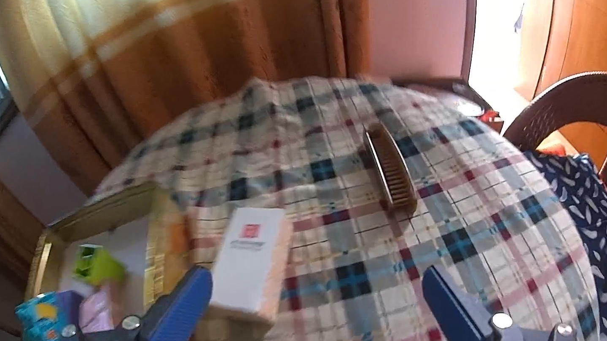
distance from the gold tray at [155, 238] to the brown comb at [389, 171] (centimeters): 18.2
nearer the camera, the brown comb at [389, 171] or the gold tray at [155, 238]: gold tray
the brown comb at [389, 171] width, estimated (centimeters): 2.4
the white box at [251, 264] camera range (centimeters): 15.5
